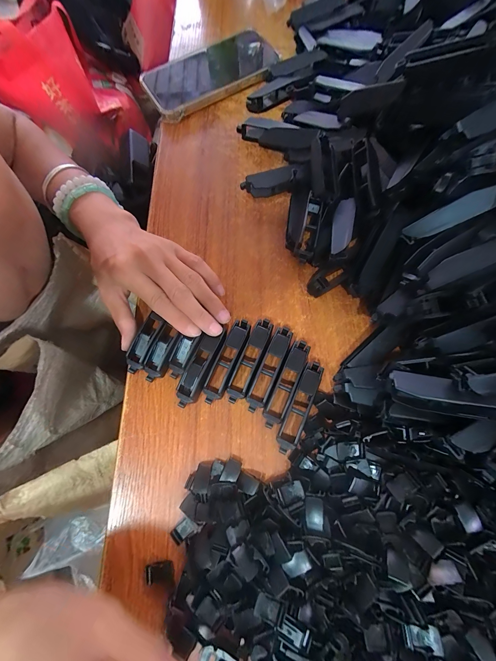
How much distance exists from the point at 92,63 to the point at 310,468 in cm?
94.0

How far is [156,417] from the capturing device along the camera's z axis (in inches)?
8.94

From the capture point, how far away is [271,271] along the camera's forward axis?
10.33 inches

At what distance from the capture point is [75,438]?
1.189 ft

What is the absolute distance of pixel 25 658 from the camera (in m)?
0.13

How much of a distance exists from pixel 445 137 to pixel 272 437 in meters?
0.28

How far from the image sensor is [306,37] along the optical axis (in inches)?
12.84

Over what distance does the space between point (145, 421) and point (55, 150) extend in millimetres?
317

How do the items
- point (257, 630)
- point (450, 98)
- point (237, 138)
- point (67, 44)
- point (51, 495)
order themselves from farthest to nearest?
point (67, 44) > point (237, 138) > point (51, 495) > point (450, 98) > point (257, 630)

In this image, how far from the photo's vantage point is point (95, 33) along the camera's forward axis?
1.994 ft

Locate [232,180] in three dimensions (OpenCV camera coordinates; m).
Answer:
(-0.018, -0.168, 0.295)

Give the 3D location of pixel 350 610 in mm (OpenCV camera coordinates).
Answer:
(64, 177, 167)

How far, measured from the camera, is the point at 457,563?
168 millimetres

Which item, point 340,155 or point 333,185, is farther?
point 340,155

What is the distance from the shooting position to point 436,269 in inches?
7.78

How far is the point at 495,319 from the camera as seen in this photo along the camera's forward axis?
17.9 centimetres

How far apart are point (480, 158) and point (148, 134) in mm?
811

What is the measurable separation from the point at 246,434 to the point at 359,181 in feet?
0.82

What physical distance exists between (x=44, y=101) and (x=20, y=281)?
1.591 ft

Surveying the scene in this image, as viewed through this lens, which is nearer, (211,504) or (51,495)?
(211,504)

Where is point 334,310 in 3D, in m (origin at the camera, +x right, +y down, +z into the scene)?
(0.082, -0.019, 0.251)

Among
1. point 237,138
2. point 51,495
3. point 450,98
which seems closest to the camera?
point 450,98

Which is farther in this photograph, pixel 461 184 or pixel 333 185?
pixel 333 185
